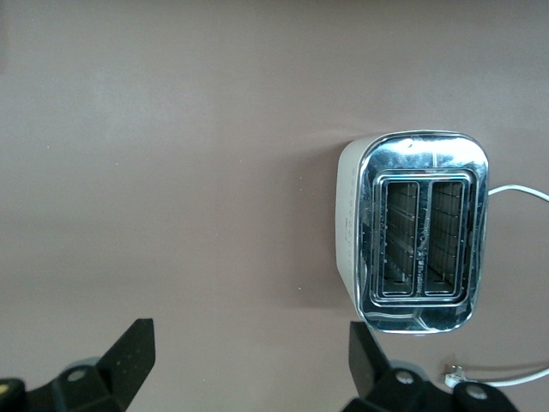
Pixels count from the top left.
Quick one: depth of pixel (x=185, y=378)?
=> It's about 625 mm away.
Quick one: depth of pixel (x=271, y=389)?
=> It's about 625 mm away.
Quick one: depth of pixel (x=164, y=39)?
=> It's about 528 mm away.
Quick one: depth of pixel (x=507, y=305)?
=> It's about 589 mm away.
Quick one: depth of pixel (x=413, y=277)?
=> It's about 403 mm away.
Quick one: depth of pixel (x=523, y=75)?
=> It's about 526 mm away.
